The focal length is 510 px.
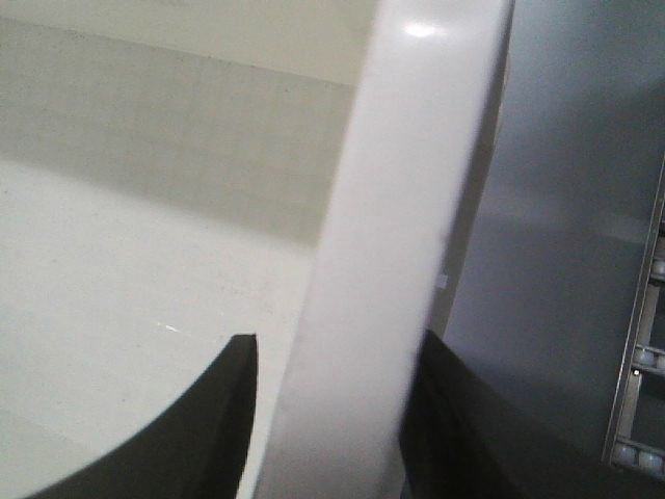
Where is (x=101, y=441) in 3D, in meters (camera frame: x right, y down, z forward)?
(-0.136, 0.124, 0.307)

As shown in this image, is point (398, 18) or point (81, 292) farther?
point (81, 292)

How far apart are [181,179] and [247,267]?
6.8 cm

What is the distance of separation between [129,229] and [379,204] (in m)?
0.274

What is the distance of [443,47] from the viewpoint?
0.070 meters

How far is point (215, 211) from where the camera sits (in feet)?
0.983

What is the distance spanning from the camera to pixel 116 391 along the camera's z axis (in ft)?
1.009

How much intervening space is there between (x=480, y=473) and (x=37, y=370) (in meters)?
0.327

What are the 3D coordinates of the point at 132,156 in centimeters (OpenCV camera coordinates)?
(-12.2, -4.7, 31.6)

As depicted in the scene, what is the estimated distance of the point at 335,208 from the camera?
73 millimetres

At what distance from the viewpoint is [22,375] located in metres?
0.324

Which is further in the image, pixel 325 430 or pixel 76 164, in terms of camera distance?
pixel 76 164

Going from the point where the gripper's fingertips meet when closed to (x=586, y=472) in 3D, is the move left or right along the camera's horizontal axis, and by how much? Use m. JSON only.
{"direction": "right", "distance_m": 0.032}

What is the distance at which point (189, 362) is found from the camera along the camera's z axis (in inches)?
11.74

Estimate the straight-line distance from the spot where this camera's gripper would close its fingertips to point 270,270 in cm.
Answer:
17.3

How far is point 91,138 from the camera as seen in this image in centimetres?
32.4

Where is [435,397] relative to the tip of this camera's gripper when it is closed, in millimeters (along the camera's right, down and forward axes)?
(18, -2, -33)

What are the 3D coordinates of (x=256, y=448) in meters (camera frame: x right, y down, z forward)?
(-0.041, 0.118, 0.282)

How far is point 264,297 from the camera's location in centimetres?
29.0

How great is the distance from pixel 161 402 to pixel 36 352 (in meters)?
0.093

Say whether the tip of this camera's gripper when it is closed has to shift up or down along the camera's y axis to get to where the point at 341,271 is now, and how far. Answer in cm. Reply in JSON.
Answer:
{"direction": "up", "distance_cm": 2.4}

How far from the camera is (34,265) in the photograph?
33.0 centimetres

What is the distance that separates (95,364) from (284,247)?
0.138 m

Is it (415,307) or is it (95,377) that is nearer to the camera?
(415,307)

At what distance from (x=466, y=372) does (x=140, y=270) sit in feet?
0.838
